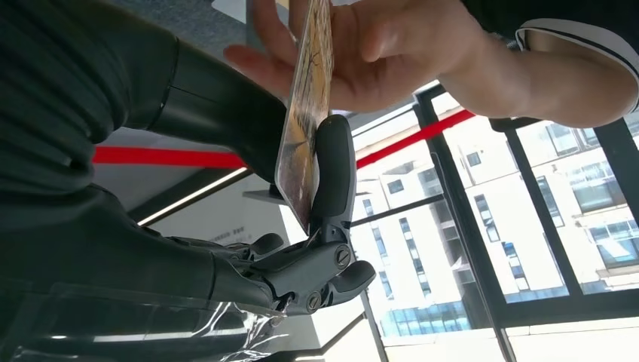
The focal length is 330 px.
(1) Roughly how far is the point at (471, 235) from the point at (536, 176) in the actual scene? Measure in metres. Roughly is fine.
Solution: 0.8 meters.
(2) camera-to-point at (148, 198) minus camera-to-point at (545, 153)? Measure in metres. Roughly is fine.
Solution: 1.4 meters.
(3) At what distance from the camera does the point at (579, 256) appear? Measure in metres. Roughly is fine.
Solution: 2.8 meters.
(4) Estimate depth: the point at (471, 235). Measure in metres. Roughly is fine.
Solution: 3.2 meters.
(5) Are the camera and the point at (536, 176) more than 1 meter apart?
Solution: Yes.
